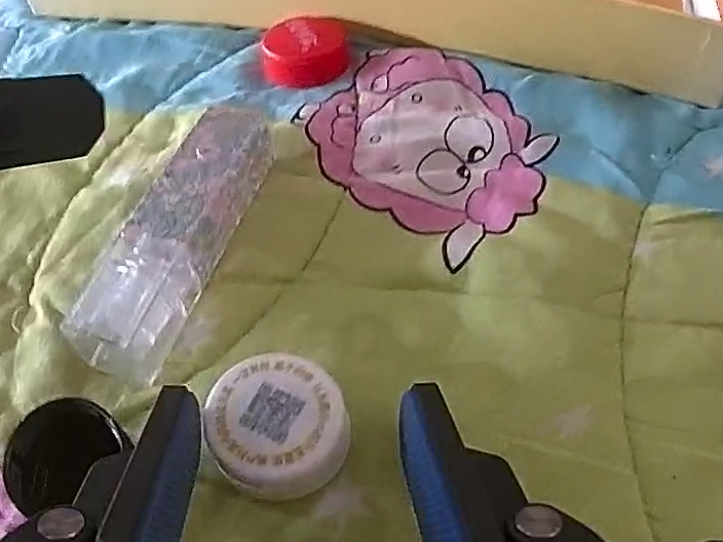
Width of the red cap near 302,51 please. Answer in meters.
I'd put it at 0.029 meters.
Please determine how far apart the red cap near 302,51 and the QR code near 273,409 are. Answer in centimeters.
Approximately 12.4 centimeters.
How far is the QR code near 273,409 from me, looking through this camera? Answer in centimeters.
Somewhere near 12.5 centimeters.
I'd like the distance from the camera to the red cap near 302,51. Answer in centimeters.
Somewhere near 20.3 centimeters.
